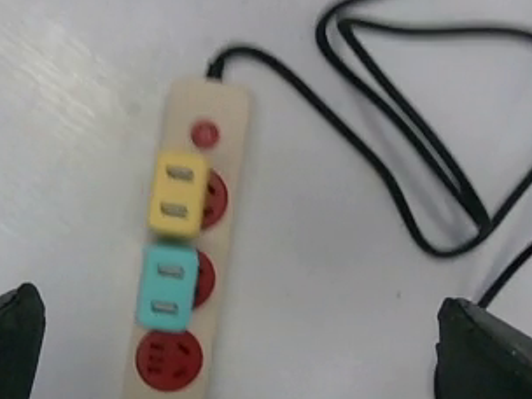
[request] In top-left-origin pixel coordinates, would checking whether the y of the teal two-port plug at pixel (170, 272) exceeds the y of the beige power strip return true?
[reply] yes
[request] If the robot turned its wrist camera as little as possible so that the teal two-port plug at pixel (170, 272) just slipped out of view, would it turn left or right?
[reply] right
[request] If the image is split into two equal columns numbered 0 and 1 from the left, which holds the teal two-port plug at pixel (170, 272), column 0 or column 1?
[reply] column 0
